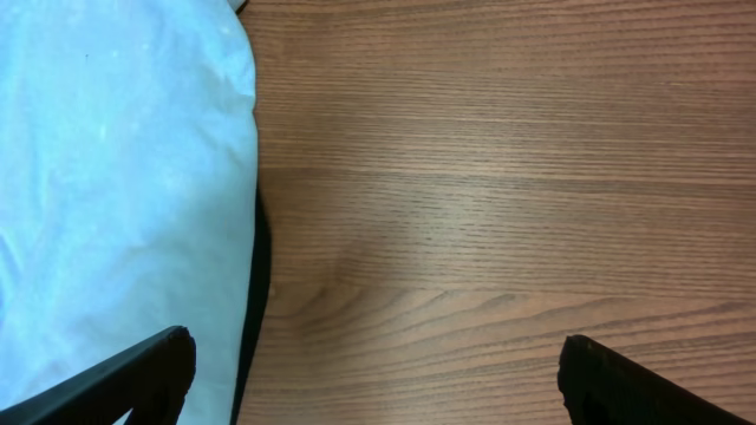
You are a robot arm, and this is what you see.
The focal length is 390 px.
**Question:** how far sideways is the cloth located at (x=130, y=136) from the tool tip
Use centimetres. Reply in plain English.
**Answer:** The sideways correction needed to align the end effector with the cloth located at (x=130, y=136) is 17.1 centimetres to the left.

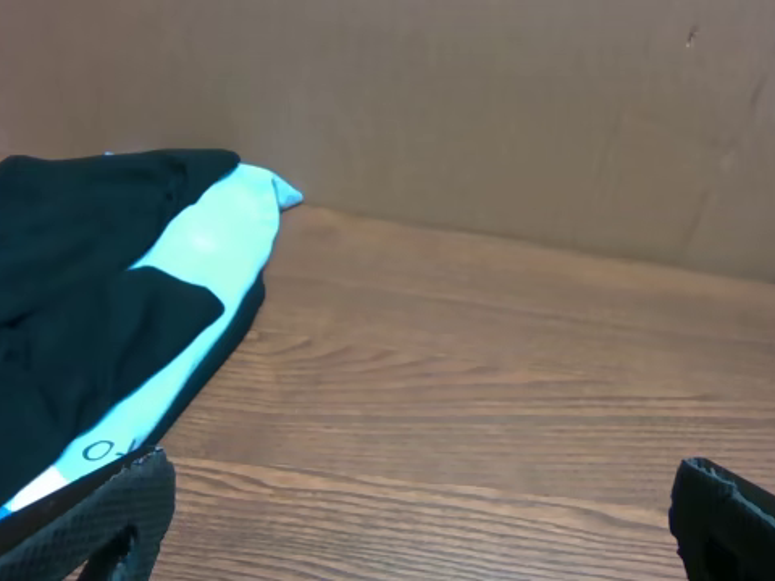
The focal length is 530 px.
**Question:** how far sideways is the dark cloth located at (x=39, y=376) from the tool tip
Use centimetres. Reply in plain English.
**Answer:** The sideways correction needed to align the end effector with the dark cloth located at (x=39, y=376) is 19.8 centimetres to the left.

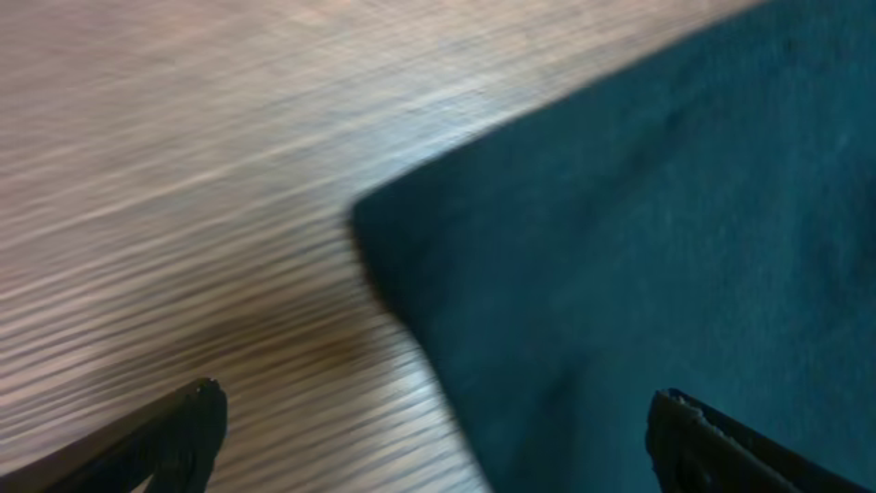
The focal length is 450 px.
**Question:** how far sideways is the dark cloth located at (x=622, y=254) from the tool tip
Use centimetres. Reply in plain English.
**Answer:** The sideways correction needed to align the end effector with the dark cloth located at (x=622, y=254) is 6.2 centimetres to the right.

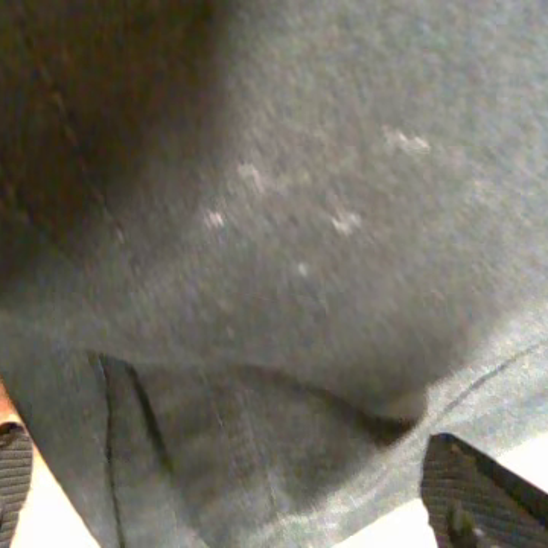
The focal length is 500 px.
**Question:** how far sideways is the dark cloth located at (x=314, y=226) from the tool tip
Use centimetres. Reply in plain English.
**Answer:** The sideways correction needed to align the end effector with the dark cloth located at (x=314, y=226) is 1.8 centimetres to the right.

